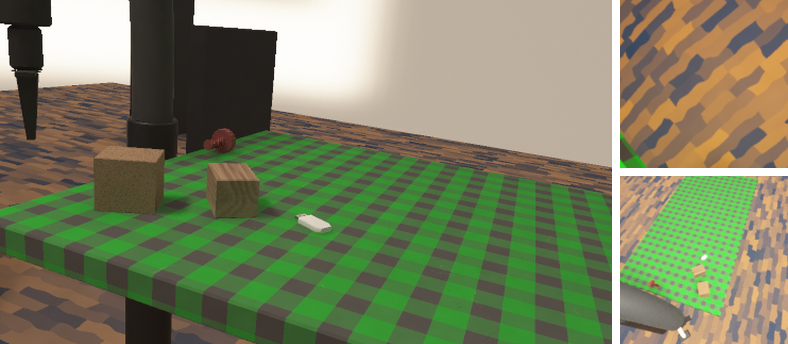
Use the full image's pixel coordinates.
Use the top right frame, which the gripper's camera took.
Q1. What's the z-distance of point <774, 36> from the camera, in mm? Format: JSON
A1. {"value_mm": 801}

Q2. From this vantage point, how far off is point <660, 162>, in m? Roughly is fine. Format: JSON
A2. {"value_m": 0.92}

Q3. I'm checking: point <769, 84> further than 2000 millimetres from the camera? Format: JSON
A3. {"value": false}

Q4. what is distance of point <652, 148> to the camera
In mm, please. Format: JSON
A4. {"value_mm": 931}

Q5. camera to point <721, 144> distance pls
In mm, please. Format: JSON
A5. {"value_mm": 837}

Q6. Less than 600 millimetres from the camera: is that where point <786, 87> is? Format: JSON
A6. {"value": false}

